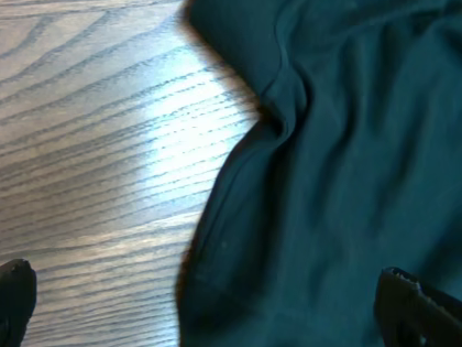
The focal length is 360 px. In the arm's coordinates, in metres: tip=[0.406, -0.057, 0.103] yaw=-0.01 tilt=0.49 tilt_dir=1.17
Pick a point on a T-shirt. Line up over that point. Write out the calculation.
T-shirt: pixel (391, 50)
Spot straight below the gripper: (166, 212)
Gap right in the picture ≈ 0.144 m
Gap up in the picture ≈ 0.102 m
Picture right, in the arm's axes = (cos(yaw), sin(yaw)) = (cos(-0.01), sin(-0.01)) = (1.000, -0.010)
Picture up, in the arm's axes = (-sin(yaw), cos(yaw)) = (0.010, 1.000)
Move = gap right * picture right + gap up * picture up = 0.144 * (1.000, -0.010) + 0.102 * (0.010, 1.000) = (0.145, 0.101) m
New position = tip + move = (0.406, -0.057) + (0.145, 0.101) = (0.551, 0.044) m
Length of the move = sqrt(0.145^2 + 0.101^2) = 0.177 m
Lined up before the move (within 0.02 m)? 0.177 >= 0.02, so no
